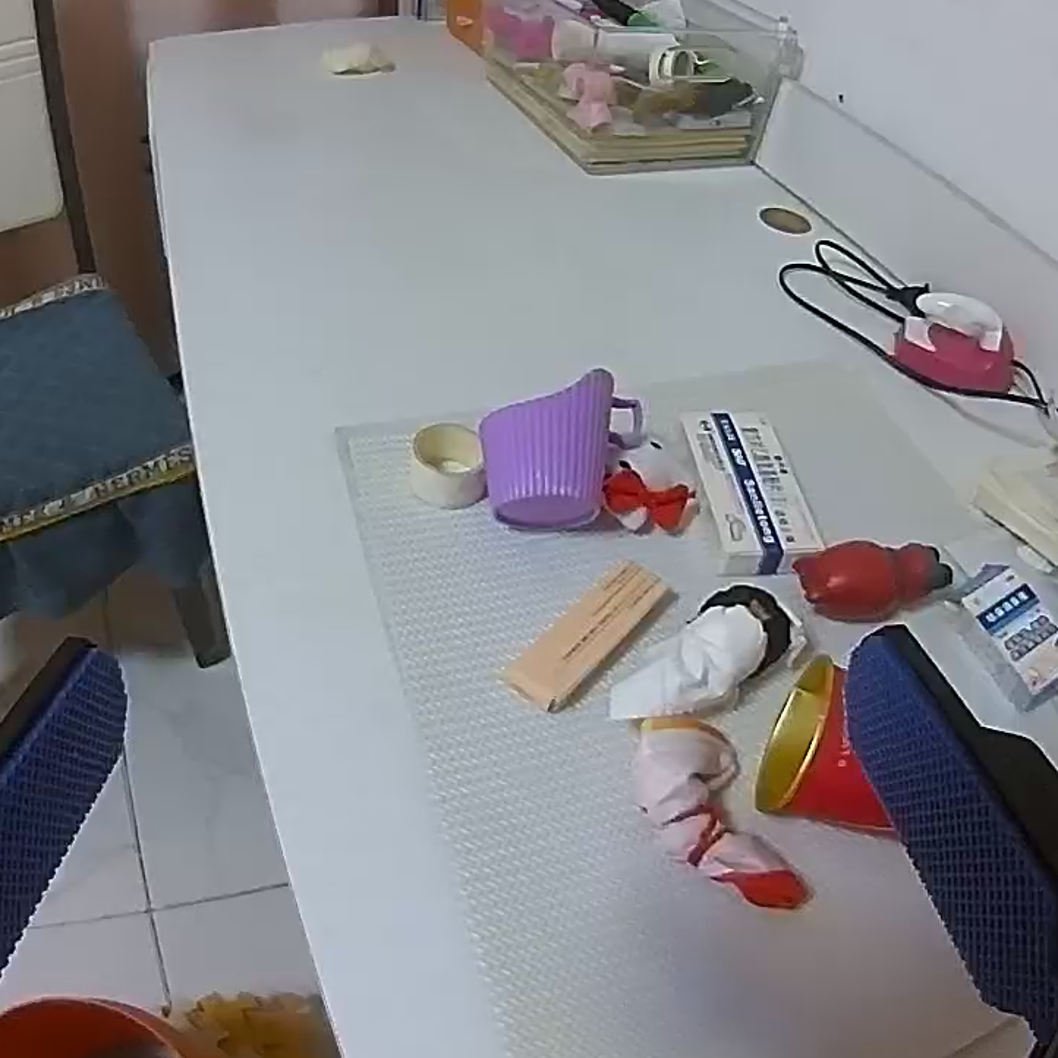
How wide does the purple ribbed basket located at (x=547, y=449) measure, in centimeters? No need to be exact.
around 6 centimeters
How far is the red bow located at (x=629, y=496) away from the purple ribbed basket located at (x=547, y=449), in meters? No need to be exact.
around 0.06 meters
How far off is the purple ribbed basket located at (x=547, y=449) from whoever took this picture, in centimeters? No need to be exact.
around 43 centimeters
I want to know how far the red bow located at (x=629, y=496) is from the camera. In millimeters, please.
around 455 millimeters
